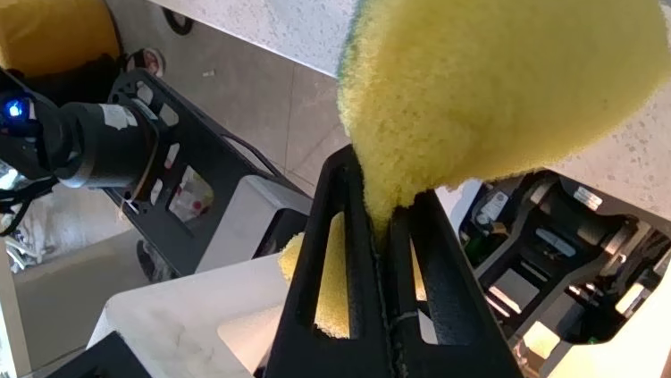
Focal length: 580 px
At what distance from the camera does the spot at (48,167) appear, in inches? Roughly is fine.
Approximately 20 in
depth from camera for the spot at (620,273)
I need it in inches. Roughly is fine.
Approximately 43 in
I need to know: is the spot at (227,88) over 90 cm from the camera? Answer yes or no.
Yes
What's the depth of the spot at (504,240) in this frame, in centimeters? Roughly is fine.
Approximately 102 cm
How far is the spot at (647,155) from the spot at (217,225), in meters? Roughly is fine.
Approximately 0.39 m
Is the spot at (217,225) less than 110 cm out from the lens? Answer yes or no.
Yes
